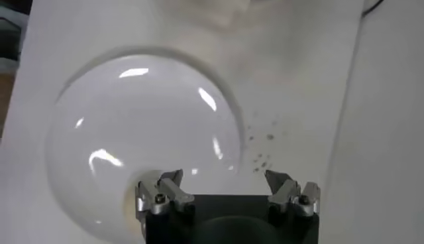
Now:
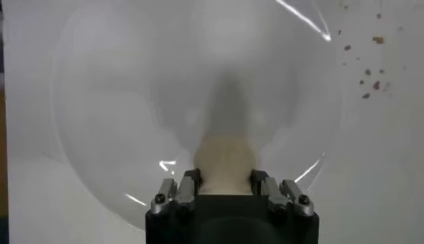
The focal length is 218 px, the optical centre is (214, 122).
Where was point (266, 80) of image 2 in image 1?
[195, 148]
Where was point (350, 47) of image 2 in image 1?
[252, 137]
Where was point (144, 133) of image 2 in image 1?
[105, 167]
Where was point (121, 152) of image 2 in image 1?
[86, 177]
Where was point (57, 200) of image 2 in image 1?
[27, 202]
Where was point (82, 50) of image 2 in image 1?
[75, 105]
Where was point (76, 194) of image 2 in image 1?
[43, 200]
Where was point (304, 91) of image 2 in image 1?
[217, 160]
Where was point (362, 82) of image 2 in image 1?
[255, 160]
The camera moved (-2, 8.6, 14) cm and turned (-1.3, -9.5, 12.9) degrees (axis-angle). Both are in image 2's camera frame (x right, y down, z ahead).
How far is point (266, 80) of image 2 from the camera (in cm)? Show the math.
Same point in image 1: (195, 148)
Lens distortion: small
With the camera's turn undone = (195, 148) rotated by (1.3, 9.5, -12.9) degrees = (237, 143)
Shift in y = 143 - 80 = 63 px
Pixels from centre = 143 - 122 = 21 px
Depth = (focal length * move down - pixels from centre * move ahead) / shift = (218 * 8.6 - 21 * 14) / 63 = (1874.8 - 294) / 63 = 1580.8 / 63 = 25.1 cm
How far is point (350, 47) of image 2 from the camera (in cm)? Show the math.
Same point in image 1: (252, 137)
Lens distortion: small
With the camera's turn undone = (252, 137) rotated by (1.3, 9.5, -12.9) degrees = (292, 119)
Shift in y = 119 - 47 = 72 px
Pixels from centre = 119 - 122 = -3 px
Depth = (focal length * move down - pixels from centre * move ahead) / shift = (218 * 8.6 - (-3) * 14) / 72 = (1874.8 - (-42)) / 72 = 1916.8 / 72 = 26.6 cm
